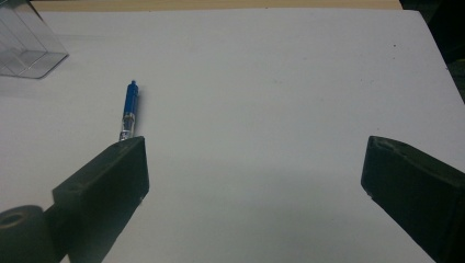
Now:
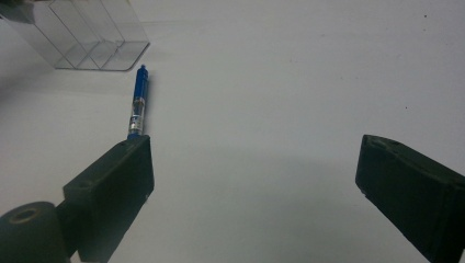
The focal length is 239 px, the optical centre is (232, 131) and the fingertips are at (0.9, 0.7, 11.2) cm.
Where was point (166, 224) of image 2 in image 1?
[155, 234]
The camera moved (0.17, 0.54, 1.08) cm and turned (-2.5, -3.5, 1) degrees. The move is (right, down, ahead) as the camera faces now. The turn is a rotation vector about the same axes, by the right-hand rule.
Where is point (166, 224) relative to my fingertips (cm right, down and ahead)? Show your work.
Match in image 1: (155, 234)
Lens distortion: small
With the camera's turn undone = (155, 234) rotated by (2.5, 3.5, -1) degrees = (174, 221)
Shift in x = 174 - 166 = 8 px, too small to triangulate
Depth ~ 16.1 cm
Right of the camera = (x - centre x) * depth / focal length = (166 - 232) * 16.1 / 239 = -4.4 cm
Down from the camera = (y - centre y) * depth / focal length = (224 - 131) * 16.1 / 239 = 6.3 cm
From the fingertips = (right, down, depth) - fingertips = (-4.4, 6.3, 16.1) - (0.9, 0.7, 11.2) = (-5.3, 5.6, 4.9) cm
Between the fingers? no
